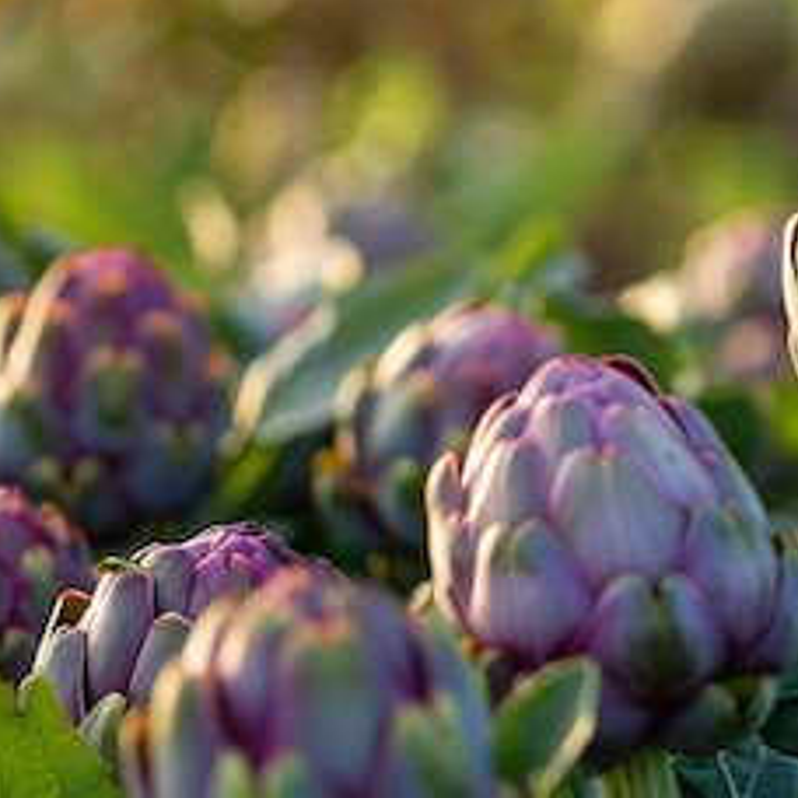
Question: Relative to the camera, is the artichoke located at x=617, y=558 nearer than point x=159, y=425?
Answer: yes

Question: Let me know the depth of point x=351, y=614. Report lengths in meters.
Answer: 1.073

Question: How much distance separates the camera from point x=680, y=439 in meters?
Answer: 1.186

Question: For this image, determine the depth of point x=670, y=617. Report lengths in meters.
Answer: 1.170

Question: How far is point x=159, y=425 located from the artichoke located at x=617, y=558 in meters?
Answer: 0.551

